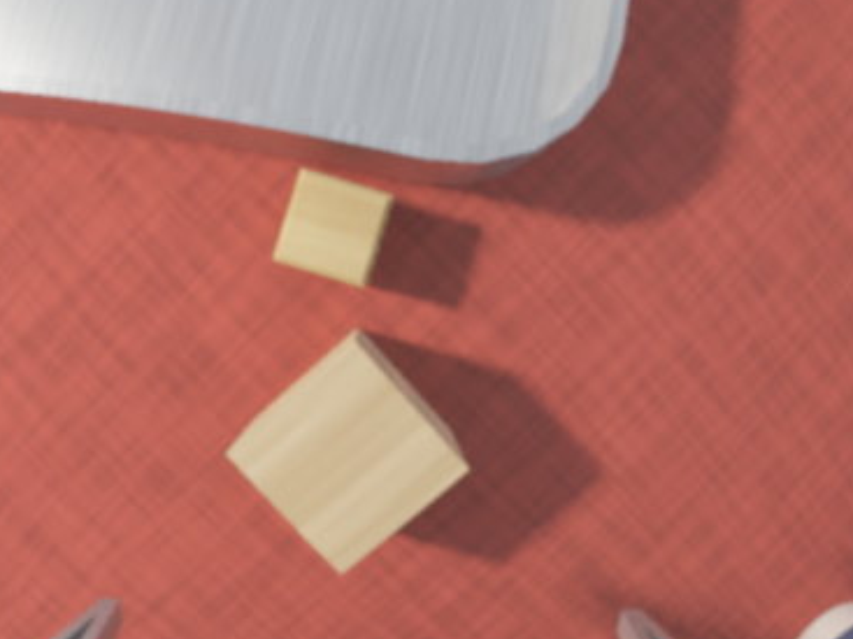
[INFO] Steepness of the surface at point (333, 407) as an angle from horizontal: 0 degrees
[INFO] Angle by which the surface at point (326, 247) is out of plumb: 90 degrees
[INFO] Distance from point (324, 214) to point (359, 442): 0.06 m
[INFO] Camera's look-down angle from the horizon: 85 degrees
